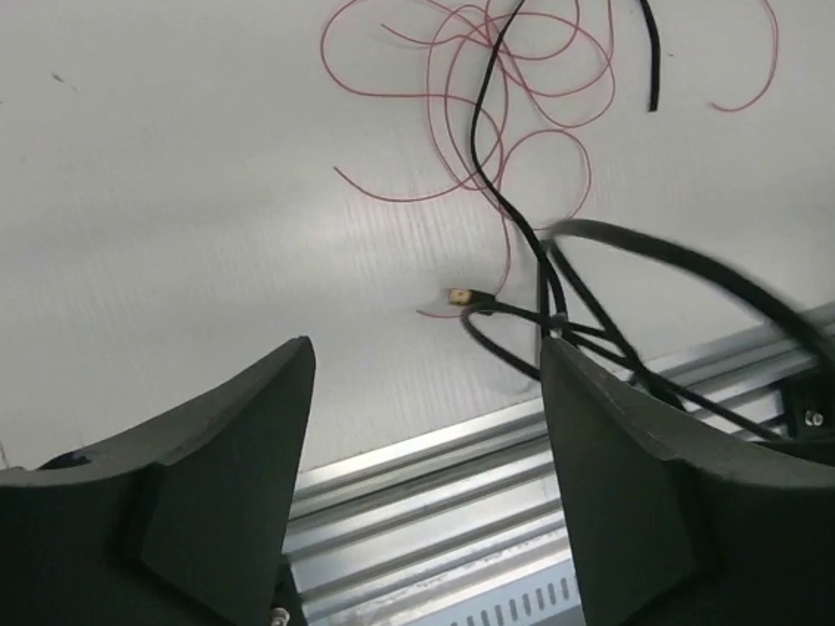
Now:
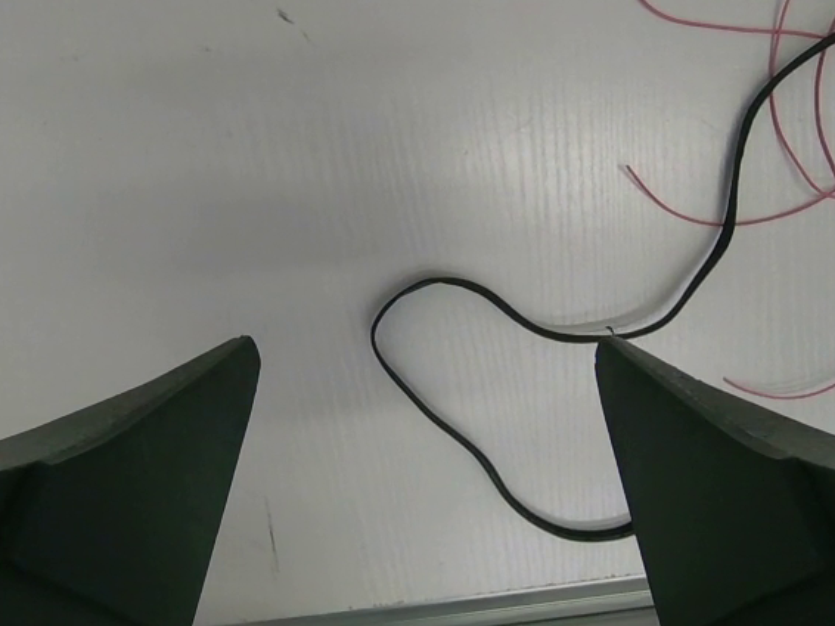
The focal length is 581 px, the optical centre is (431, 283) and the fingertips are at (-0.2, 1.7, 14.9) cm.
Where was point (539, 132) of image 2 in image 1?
[272, 157]
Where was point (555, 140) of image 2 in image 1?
[284, 166]
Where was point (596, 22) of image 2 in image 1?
[307, 95]
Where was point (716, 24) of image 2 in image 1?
[386, 94]
